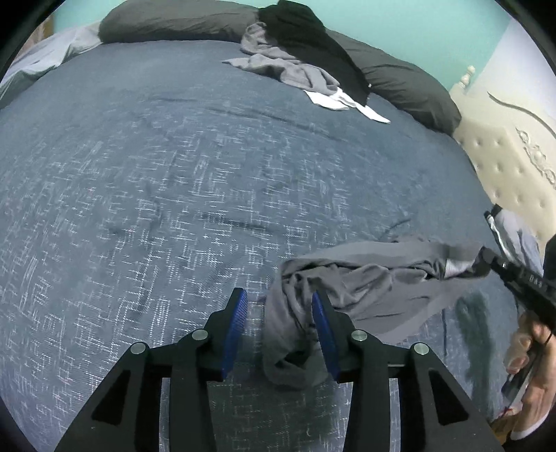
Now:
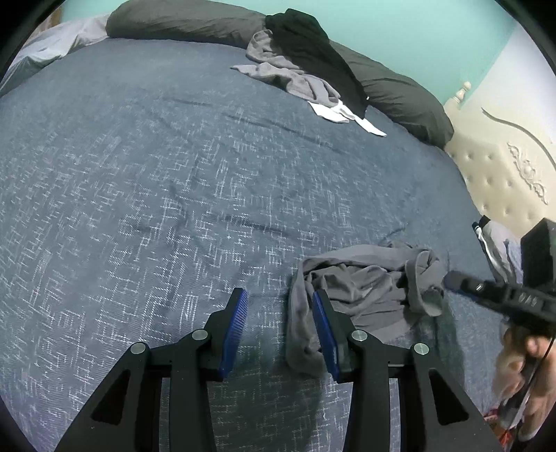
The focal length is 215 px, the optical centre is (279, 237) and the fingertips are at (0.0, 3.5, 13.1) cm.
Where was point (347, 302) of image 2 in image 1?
[337, 307]
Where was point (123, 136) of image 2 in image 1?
[105, 140]
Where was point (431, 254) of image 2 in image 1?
[439, 248]
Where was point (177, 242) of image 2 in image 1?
[150, 244]
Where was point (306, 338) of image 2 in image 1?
[283, 348]
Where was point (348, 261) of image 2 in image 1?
[339, 262]
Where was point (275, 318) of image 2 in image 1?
[253, 325]
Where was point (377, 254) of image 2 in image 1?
[375, 251]
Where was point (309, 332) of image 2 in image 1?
[286, 342]
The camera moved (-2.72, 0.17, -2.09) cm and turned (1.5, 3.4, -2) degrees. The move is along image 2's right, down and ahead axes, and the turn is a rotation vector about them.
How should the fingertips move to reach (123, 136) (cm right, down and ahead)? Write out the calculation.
Same point in image 1: (105, 140)
Lens distortion: too large to triangulate
Depth ≈ 18.4 cm
Right of the camera ≈ -18.5 cm
Down from the camera ≈ -12.0 cm
Offset = (right, down, depth) - fingertips = (-18.5, -12.0, 18.4) - (0.0, 3.5, 13.1) = (-18.5, -15.5, 5.3) cm
Would closing now pinch that exact spot? no
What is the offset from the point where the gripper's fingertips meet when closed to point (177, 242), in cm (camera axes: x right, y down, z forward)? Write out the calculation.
Same point in image 1: (150, 244)
Lens distortion: too large to triangulate
Depth ≈ 16.6 cm
Right of the camera ≈ -8.6 cm
Down from the camera ≈ 0.4 cm
Offset = (right, down, depth) - fingertips = (-8.6, 0.4, 16.6) - (0.0, 3.5, 13.1) = (-8.6, -3.1, 3.5) cm
Would closing now pinch that exact spot? no
